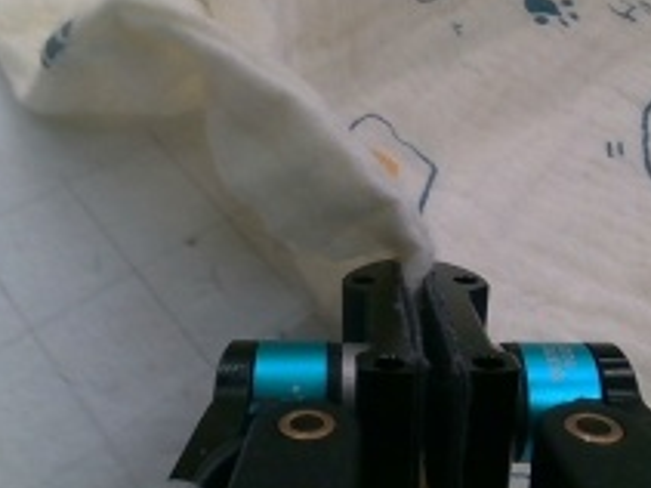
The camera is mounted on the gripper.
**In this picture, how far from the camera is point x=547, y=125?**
About 158 millimetres

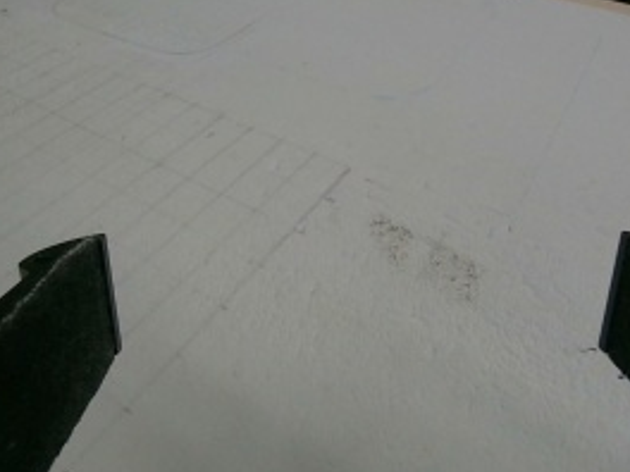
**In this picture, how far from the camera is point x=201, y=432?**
About 158 millimetres

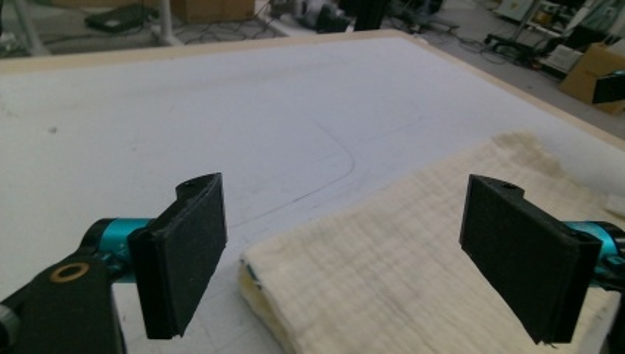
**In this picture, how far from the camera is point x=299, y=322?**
About 148 millimetres

